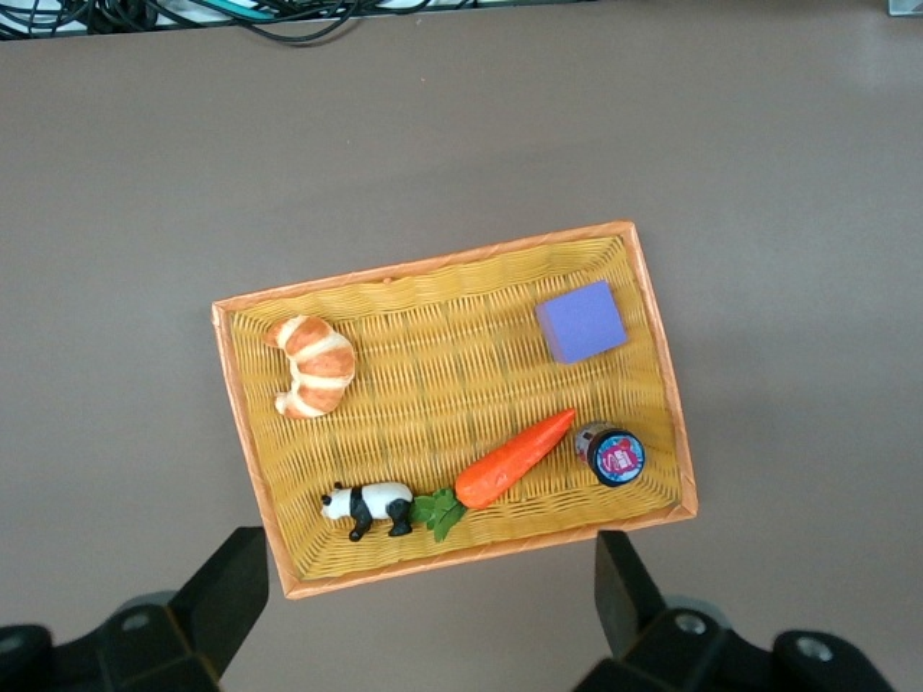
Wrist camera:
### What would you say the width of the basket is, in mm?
279 mm

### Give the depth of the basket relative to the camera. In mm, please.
573 mm

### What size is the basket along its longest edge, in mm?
398 mm

